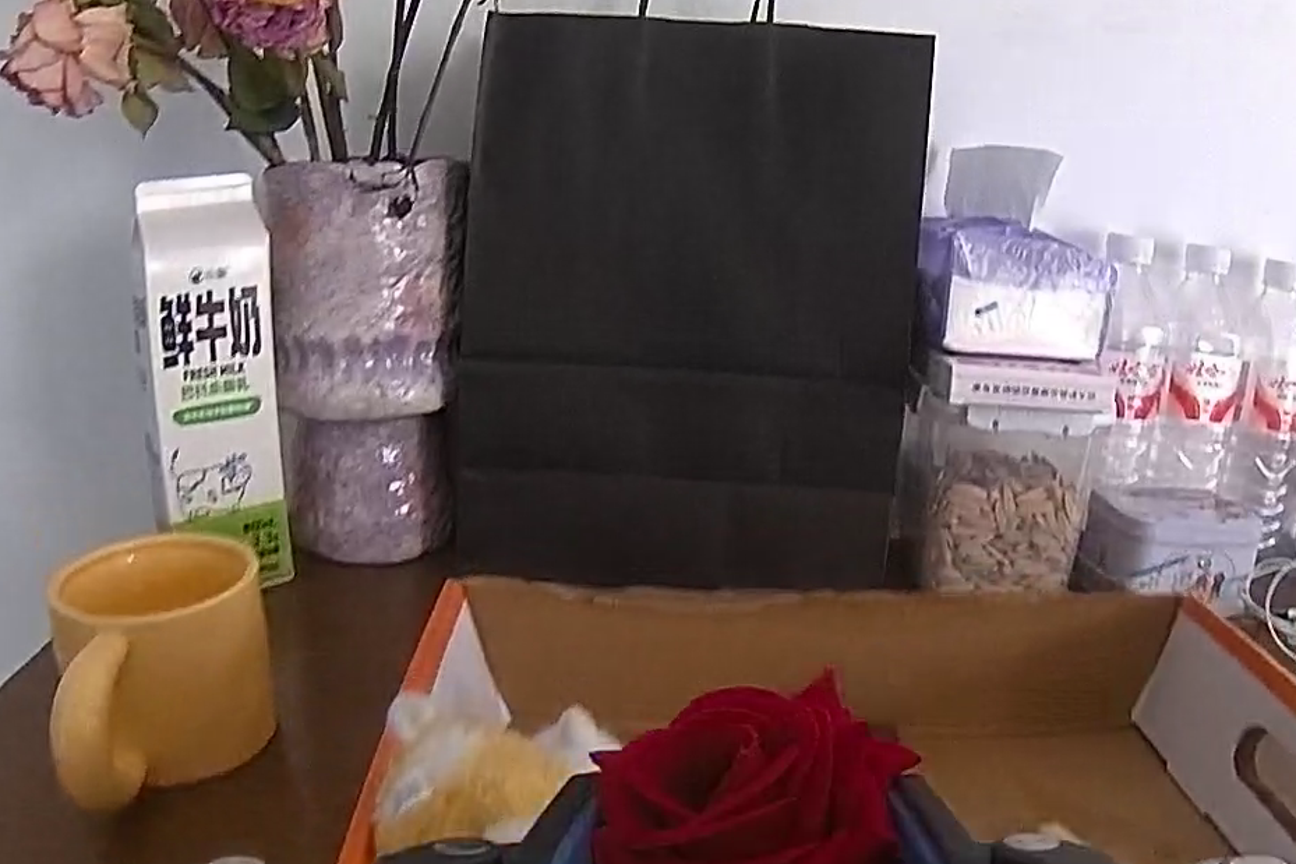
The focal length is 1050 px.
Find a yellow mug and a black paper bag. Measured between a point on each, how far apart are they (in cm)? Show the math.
Yellow mug: at (155, 623), depth ≈ 34.8 cm
Black paper bag: at (689, 264), depth ≈ 56.5 cm
Difference in the image plane ≈ 26.6 cm
Depth difference = 56.5 − 34.8 = 21.7 cm
Distance = √(difference in the image plane² + depth difference²) = √(26.6² + 21.7²) = 34.3 cm
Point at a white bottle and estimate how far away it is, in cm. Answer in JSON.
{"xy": [1201, 339], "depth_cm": 66.8}
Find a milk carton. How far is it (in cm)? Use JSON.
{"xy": [201, 239], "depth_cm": 48.7}
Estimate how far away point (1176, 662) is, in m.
0.453
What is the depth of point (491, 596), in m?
0.420
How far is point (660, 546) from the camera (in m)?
0.612
